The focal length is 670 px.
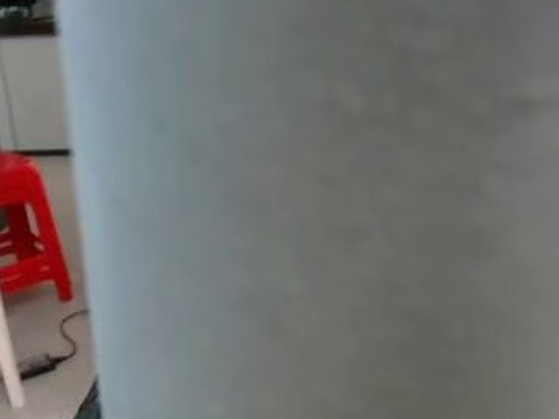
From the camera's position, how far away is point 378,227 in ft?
0.15

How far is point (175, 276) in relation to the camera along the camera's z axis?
5.0 centimetres

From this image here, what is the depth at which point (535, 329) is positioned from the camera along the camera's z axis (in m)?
0.05

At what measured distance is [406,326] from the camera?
4.8cm

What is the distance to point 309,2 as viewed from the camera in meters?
0.04

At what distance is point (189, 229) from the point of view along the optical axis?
1.93 inches

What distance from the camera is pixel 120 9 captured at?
0.156 ft

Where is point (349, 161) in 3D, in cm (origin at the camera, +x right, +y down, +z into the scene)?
(0.5, -0.3, 4.7)

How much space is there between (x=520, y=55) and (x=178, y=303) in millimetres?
29

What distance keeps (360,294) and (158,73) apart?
21mm

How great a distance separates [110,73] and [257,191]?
1.4 cm

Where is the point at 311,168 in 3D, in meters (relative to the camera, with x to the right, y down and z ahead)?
(0.002, -0.003, 0.047)

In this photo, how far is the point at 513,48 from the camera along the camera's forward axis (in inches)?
1.77

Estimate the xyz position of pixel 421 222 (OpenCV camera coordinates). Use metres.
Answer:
(0.010, 0.001, 0.047)

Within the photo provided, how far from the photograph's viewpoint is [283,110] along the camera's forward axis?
4.7 centimetres
